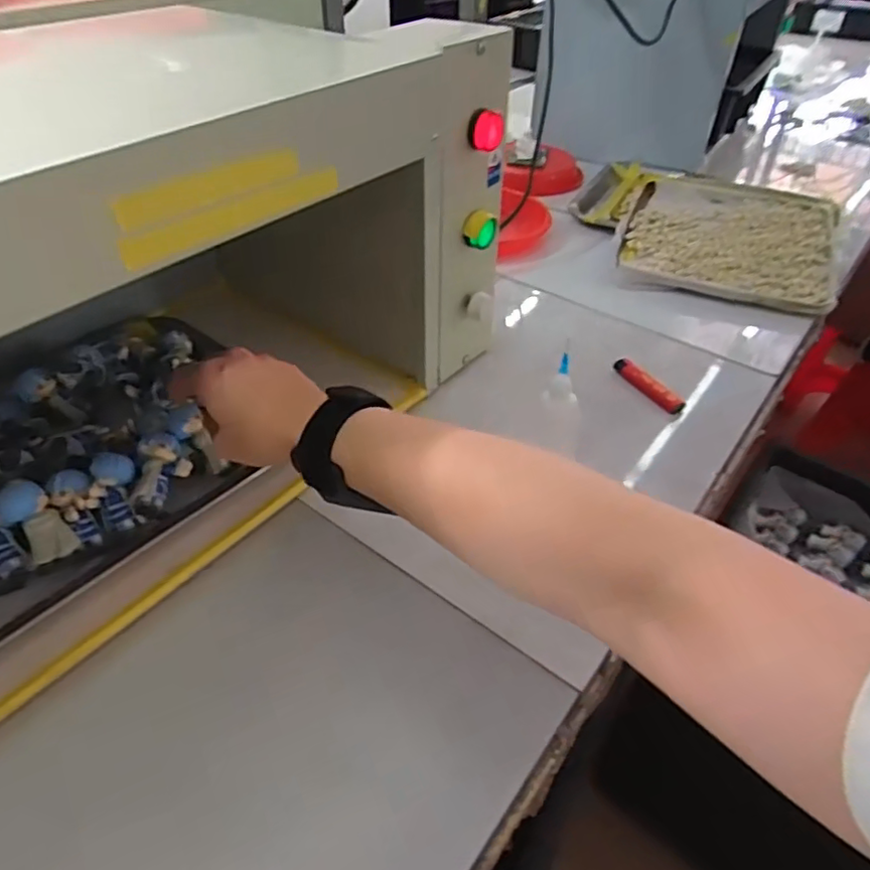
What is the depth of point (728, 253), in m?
0.78
